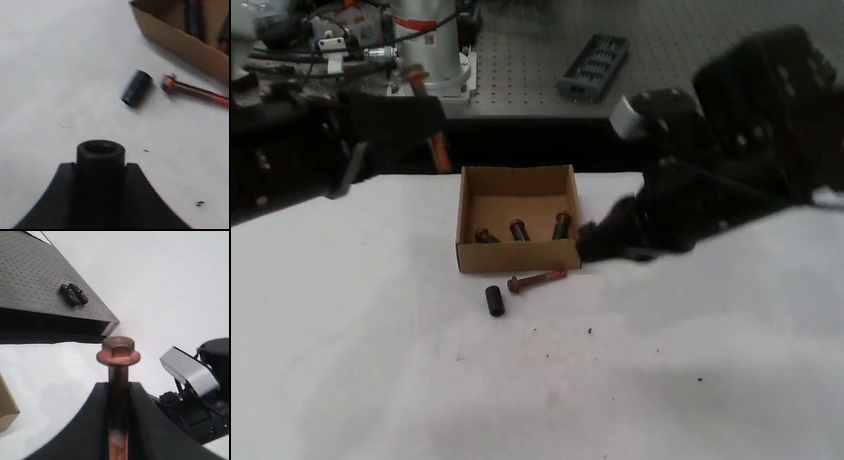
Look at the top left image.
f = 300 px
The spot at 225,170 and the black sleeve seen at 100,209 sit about 167 mm from each other.
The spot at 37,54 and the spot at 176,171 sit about 222 mm from each other.
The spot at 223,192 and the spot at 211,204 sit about 13 mm from each other.
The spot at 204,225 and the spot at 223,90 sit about 115 mm from each other.
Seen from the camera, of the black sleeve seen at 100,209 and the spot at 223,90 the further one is the spot at 223,90.
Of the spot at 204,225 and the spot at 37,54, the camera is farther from the spot at 37,54.
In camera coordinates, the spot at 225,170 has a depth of 248 mm.
